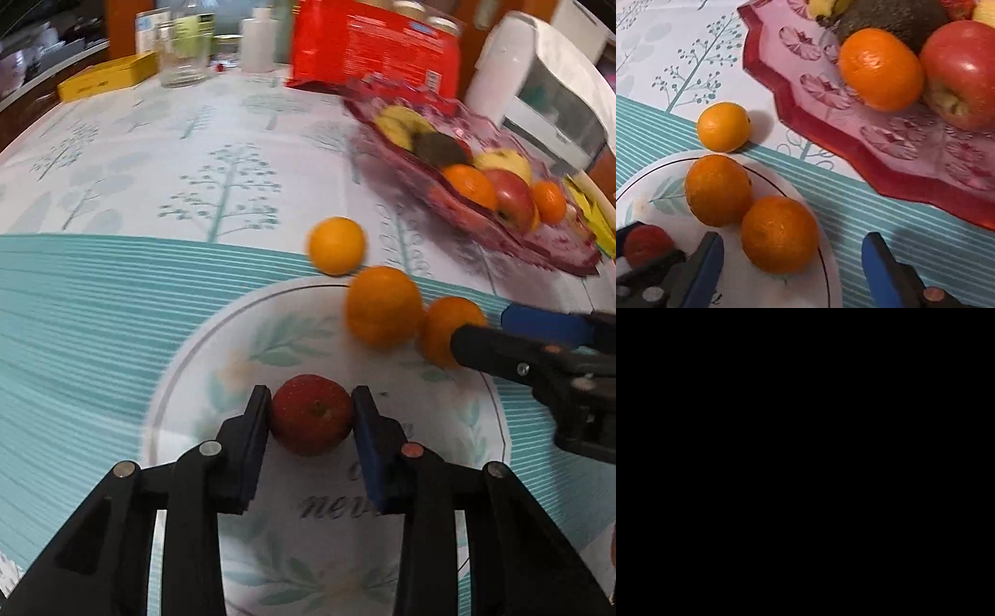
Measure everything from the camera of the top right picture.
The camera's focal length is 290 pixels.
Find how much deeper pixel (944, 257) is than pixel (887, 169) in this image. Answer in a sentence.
It's 4.5 centimeters deeper.
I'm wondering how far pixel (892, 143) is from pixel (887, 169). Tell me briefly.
2.9 centimeters
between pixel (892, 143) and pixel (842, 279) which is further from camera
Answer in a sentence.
Pixel (842, 279) sits farther back.
